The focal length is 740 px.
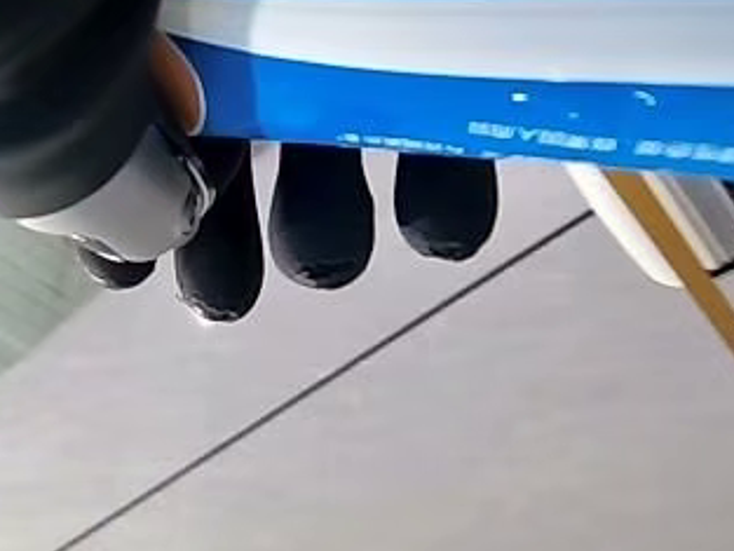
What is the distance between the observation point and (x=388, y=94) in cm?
7.7

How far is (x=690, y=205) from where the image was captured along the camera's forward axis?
1.478 ft

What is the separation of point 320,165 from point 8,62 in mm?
82

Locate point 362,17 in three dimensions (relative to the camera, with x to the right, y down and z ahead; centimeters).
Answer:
(0.0, -2.5, 7.1)

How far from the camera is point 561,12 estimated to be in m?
0.064

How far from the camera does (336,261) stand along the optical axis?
13.5cm

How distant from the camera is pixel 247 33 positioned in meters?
0.077

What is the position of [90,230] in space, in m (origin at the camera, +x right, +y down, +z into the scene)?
(-0.036, -0.006, 0.091)

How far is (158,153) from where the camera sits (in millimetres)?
90

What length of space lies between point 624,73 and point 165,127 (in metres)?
0.054

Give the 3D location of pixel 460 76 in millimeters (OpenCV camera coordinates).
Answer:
(9, -19, 73)

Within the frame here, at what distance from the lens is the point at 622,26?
63 millimetres

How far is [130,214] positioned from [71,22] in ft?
0.122

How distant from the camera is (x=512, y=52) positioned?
68 mm

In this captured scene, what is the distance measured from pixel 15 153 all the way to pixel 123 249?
0.039 metres

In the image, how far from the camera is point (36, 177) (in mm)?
70
